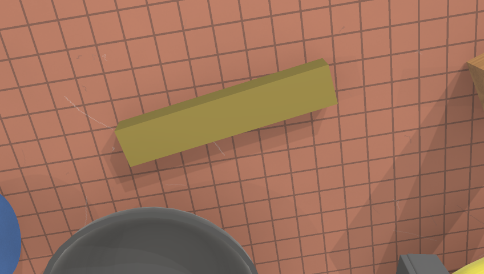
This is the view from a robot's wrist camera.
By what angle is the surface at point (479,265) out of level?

61°.

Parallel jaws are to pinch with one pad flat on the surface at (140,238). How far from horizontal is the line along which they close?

90°.

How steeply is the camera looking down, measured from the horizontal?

67°.

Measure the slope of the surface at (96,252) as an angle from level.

33°.

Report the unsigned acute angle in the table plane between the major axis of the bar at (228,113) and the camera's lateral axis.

17°.

